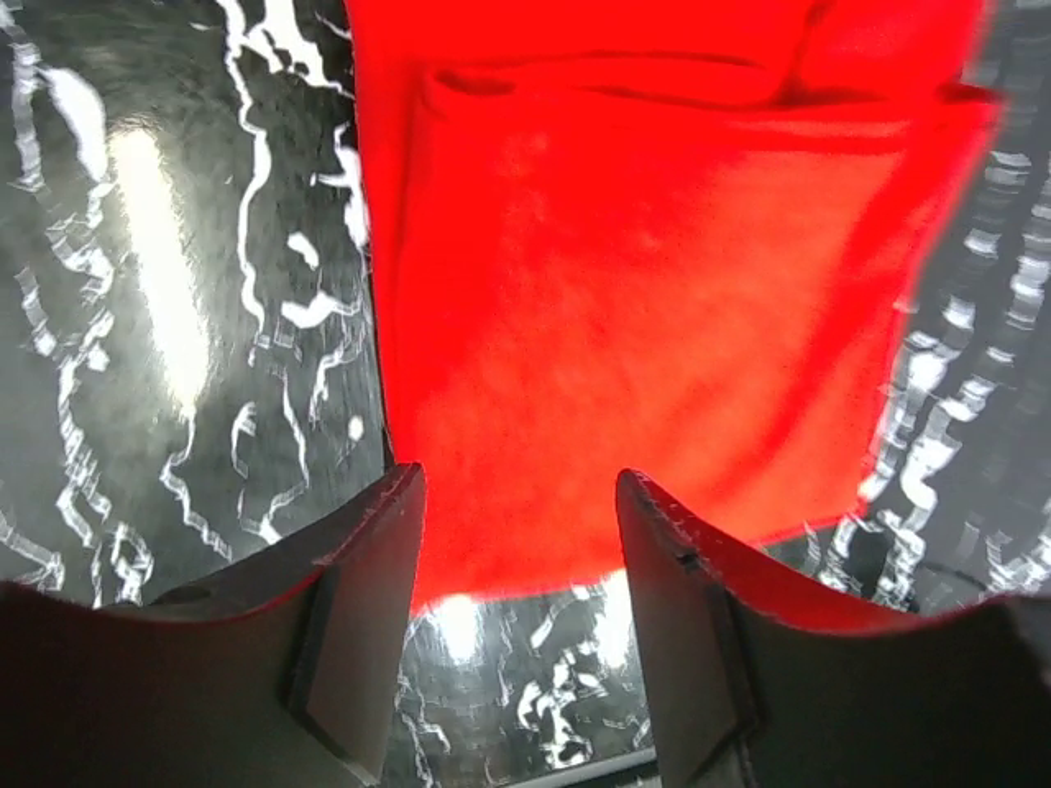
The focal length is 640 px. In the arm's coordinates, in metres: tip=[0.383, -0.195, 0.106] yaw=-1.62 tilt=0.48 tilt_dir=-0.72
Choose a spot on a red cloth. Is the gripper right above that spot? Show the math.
Red cloth: pixel (659, 217)
Where the gripper would land: (453, 355)
Offset right in the picture ≈ 0.067 m
Offset up in the picture ≈ 0.043 m
Picture right, in the arm's axes = (cos(yaw), sin(yaw)) = (cos(-1.62), sin(-1.62)) = (-0.049, -0.999)
Picture up, in the arm's axes = (-sin(yaw), cos(yaw)) = (0.999, -0.049)
Move = offset right × picture right + offset up × picture up = 0.067 × (-0.049, -0.999) + 0.043 × (0.999, -0.049) = (0.040, -0.069) m
Goal = tip + move = (0.383, -0.195) + (0.040, -0.069) = (0.423, -0.264) m
Distance to move = √(0.040² + (-0.069)²) = 0.080 m
Lined up (within 0.02 m)? 0.080 ≥ 0.02, so no
